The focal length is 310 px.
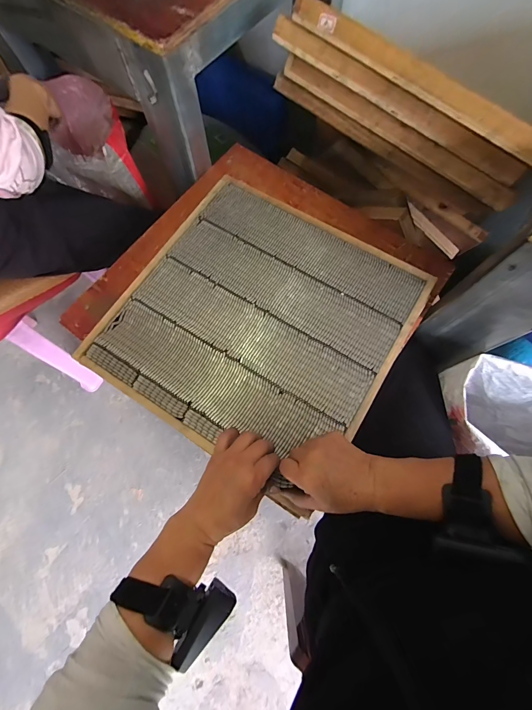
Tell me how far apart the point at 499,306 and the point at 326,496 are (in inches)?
13.07

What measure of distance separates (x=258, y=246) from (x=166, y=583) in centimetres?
45.3

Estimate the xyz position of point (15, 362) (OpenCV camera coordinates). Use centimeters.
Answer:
(-84.1, 2.6, 103.6)

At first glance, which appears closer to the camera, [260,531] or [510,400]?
[510,400]

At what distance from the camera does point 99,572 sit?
863 mm

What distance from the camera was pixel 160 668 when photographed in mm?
267

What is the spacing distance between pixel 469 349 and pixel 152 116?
0.676m

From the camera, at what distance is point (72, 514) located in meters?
0.909

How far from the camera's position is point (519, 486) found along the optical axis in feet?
0.825

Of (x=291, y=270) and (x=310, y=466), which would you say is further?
(x=291, y=270)

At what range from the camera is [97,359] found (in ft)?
1.470

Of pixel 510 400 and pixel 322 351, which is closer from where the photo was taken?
pixel 322 351

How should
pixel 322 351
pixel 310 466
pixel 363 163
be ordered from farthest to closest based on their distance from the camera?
pixel 363 163 > pixel 322 351 > pixel 310 466

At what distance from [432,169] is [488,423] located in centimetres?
56.0

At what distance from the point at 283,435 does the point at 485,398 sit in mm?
483

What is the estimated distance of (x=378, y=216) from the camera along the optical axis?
0.570 m

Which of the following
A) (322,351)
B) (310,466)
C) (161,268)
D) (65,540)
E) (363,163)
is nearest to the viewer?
(310,466)

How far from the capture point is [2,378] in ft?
3.349

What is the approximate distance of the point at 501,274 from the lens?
36.8 centimetres

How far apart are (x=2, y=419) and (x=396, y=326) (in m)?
1.179

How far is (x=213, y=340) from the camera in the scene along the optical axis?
457 mm

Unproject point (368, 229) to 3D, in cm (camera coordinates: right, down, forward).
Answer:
(18.9, -23.2, 57.1)

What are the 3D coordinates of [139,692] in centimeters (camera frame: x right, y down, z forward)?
(-10.0, 26.8, 24.6)
